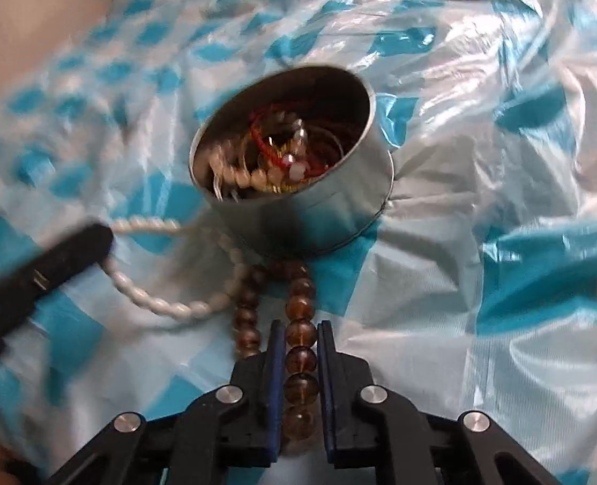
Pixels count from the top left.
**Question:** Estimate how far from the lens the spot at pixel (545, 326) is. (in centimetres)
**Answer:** 9.1 centimetres.

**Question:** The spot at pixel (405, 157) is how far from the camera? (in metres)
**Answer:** 0.165 metres.

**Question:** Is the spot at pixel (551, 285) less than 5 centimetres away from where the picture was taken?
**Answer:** No.

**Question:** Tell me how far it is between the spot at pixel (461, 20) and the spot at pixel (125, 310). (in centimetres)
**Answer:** 35.6 centimetres.

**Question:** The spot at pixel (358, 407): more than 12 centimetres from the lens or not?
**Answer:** No.

